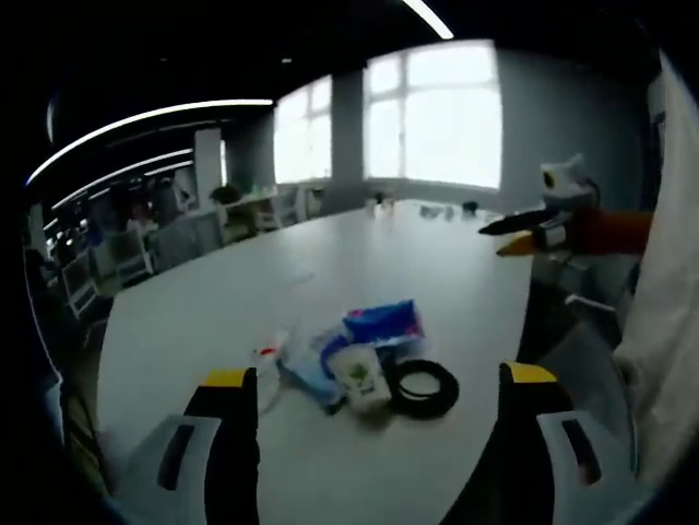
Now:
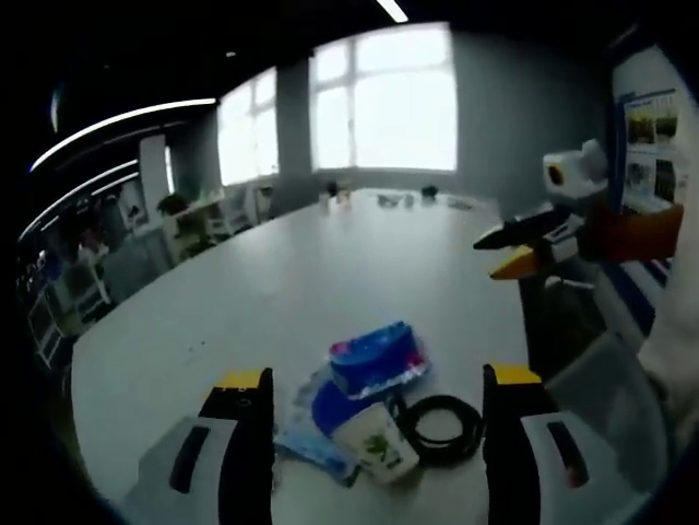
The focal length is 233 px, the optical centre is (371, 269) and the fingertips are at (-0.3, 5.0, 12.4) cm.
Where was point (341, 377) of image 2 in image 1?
[350, 331]
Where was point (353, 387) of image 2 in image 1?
[357, 340]
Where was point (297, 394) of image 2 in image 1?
[311, 340]
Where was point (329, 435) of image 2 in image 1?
[328, 373]
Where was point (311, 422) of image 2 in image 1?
[318, 364]
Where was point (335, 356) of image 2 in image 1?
[349, 316]
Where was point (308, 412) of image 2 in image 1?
[317, 356]
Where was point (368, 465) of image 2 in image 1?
[348, 389]
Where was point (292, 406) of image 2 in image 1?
[305, 347]
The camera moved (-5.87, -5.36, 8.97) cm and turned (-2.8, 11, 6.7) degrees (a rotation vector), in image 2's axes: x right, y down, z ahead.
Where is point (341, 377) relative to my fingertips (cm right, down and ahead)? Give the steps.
Match in image 1: (350, 331)
Lens distortion: too large to triangulate
Estimated depth ~ 30.0 cm
Right of the camera ~ -4.1 cm
Down from the camera ~ 15.1 cm
From the fingertips = (right, down, depth) - fingertips = (-4.1, 15.1, 30.0) - (-0.3, 5.0, 12.4) = (-3.8, 10.1, 17.6) cm
Would the fingertips close on that exact spot? no
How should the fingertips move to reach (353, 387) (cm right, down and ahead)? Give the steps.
Match in image 1: (357, 340)
Lens distortion: too large to triangulate
Estimated depth ~ 28.9 cm
Right of the camera ~ -2.5 cm
Down from the camera ~ 16.1 cm
From the fingertips = (right, down, depth) - fingertips = (-2.5, 16.1, 28.9) - (-0.3, 5.0, 12.4) = (-2.2, 11.1, 16.5) cm
Would the fingertips close on that exact spot? no
